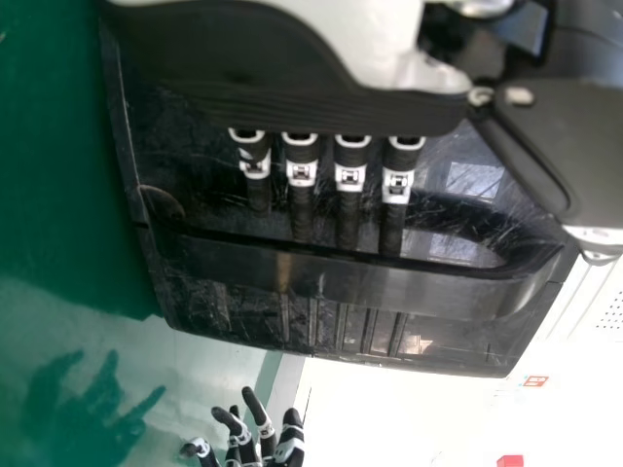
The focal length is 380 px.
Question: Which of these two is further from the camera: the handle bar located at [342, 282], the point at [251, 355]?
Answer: The point at [251, 355] is deeper.

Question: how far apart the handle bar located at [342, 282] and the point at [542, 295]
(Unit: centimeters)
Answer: About 11.5 centimeters, straight-line.

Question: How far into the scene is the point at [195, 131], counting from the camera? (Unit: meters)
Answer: About 0.172 meters.

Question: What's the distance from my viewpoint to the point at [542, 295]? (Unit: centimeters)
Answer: It's 18.7 centimeters away.

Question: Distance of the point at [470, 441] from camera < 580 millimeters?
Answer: nope

